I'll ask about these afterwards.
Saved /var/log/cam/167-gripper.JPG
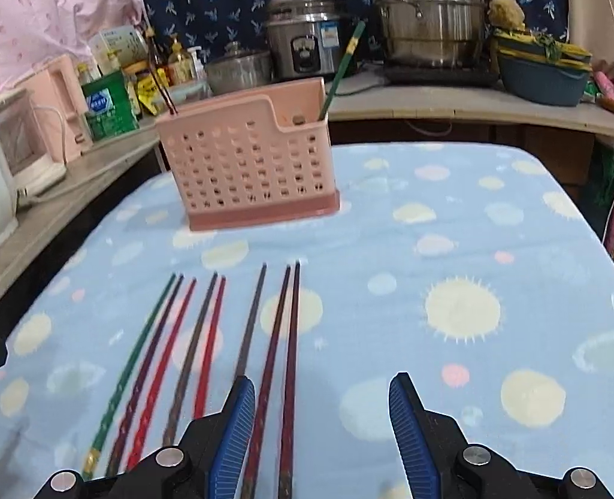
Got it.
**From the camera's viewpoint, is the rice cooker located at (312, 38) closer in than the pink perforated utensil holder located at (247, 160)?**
no

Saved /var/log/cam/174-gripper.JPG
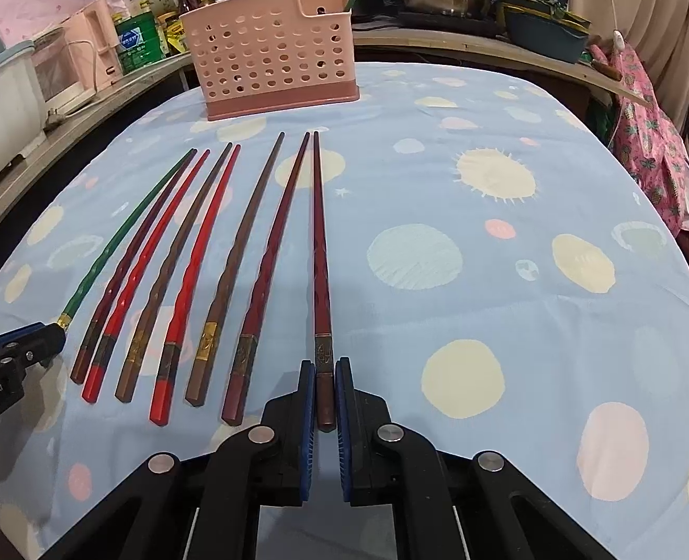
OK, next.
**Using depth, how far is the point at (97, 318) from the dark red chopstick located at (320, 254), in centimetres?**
roughly 14.3 cm

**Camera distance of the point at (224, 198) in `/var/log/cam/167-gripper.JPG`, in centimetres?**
roughly 41.5 cm

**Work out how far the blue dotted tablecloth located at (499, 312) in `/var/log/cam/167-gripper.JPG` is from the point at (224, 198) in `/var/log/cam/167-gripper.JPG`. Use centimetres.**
roughly 30.8 cm

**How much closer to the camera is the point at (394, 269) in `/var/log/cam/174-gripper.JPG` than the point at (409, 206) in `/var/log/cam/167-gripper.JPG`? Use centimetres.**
24.3 cm

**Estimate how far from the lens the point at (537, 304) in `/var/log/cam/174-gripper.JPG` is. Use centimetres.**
roughly 13.8 cm

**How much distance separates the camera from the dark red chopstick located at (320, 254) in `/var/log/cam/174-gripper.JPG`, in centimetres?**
roughly 16.9 cm

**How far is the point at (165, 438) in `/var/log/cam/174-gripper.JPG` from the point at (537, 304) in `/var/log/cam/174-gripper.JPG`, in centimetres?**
roughly 18.1 cm

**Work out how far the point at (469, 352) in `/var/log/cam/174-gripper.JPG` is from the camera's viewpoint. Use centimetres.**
roughly 12.8 cm

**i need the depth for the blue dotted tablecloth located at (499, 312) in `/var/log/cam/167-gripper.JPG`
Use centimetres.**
roughly 25.9 cm

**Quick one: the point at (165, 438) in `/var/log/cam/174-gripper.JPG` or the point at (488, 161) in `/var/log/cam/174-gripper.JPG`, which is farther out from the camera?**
the point at (488, 161) in `/var/log/cam/174-gripper.JPG`

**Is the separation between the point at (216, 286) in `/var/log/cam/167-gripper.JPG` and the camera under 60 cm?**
yes

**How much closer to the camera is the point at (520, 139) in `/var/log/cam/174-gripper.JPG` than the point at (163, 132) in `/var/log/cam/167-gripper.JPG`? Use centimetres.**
13.0 cm

